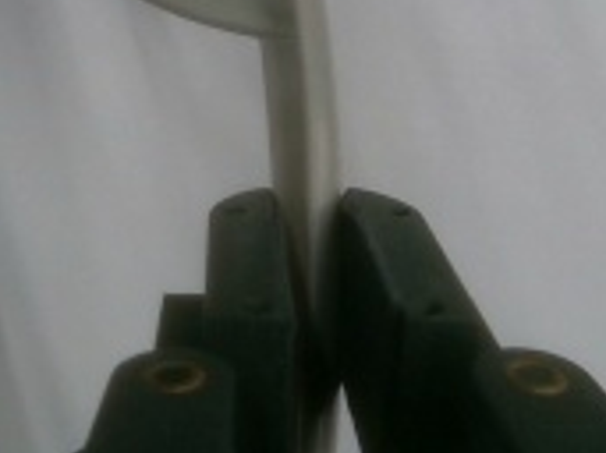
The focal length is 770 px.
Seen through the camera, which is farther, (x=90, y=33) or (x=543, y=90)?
(x=543, y=90)

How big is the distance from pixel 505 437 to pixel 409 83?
0.587ft

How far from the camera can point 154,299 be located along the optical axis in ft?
0.621

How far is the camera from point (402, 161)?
0.746ft

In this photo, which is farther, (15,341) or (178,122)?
(178,122)

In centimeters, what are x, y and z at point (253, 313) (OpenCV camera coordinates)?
(-0.5, 0.9, 7.8)

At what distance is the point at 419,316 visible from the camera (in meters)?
0.078

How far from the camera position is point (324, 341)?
0.099 meters

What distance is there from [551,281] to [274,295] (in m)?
0.182

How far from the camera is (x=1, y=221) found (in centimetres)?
17.6

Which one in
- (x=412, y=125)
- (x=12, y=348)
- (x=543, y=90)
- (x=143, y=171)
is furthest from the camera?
(x=543, y=90)

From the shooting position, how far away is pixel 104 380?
0.593 ft

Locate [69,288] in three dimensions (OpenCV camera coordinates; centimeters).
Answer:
(-5.6, 1.5, 18.1)

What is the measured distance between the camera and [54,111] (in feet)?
0.608

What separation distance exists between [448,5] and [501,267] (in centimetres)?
8.4

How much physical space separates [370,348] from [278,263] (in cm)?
1.4

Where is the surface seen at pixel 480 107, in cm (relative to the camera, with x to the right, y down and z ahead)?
(5.5, -3.7, 24.4)

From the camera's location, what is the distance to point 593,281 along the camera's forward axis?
25.3cm

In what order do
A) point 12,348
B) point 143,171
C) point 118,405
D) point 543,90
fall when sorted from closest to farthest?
point 118,405, point 12,348, point 143,171, point 543,90

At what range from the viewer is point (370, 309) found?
0.286 feet

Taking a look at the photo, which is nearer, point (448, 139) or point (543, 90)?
point (448, 139)
